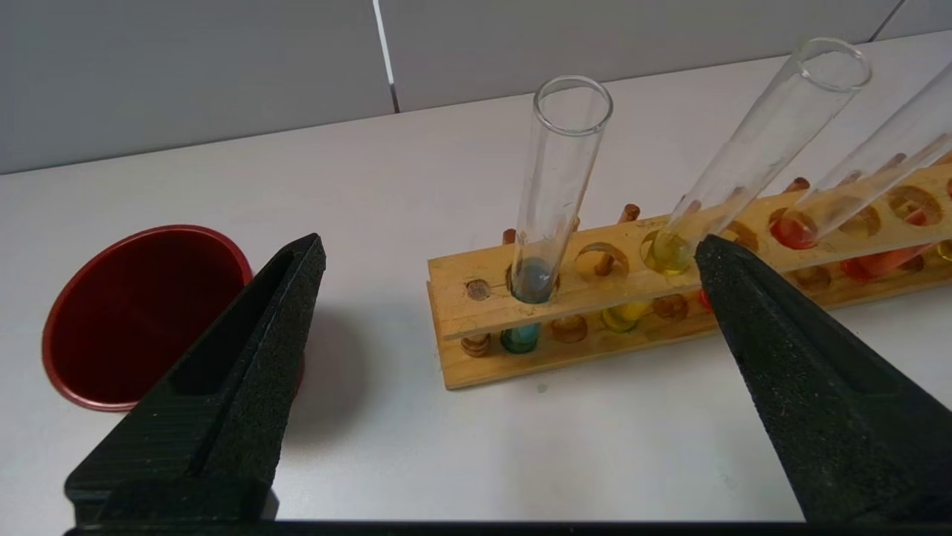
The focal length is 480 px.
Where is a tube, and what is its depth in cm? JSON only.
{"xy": [824, 73], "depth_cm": 12.4}
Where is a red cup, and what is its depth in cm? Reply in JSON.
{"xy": [153, 289], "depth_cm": 23.2}
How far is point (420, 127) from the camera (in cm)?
37.0
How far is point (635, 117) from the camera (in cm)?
37.0
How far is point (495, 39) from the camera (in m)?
0.335
